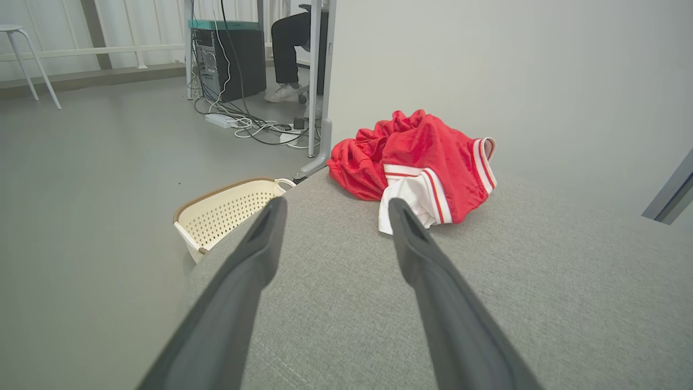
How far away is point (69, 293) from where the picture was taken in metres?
0.663

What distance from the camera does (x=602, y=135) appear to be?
61.5 cm

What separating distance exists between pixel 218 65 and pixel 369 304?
195.9 centimetres

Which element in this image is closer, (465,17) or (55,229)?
(465,17)

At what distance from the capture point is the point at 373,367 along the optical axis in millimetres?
205

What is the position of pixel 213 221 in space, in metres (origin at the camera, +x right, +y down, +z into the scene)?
(-0.364, 0.091, 0.737)

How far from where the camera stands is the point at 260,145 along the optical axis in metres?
1.415

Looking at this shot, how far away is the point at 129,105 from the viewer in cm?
184.0

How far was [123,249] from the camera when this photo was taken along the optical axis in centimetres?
80.1

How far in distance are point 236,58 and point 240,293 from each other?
84.37 inches

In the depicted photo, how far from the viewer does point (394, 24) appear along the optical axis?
776mm

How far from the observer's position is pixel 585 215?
0.372 metres

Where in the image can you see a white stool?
[34, 55]

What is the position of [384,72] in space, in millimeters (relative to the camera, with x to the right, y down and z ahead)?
(127, -374, 855)

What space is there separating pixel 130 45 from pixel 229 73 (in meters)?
1.013

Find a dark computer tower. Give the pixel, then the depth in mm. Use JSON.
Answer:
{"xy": [222, 62], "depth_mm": 1749}

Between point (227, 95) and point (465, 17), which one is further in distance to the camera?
point (227, 95)

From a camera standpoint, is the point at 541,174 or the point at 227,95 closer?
the point at 541,174

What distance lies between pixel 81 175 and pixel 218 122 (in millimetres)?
712
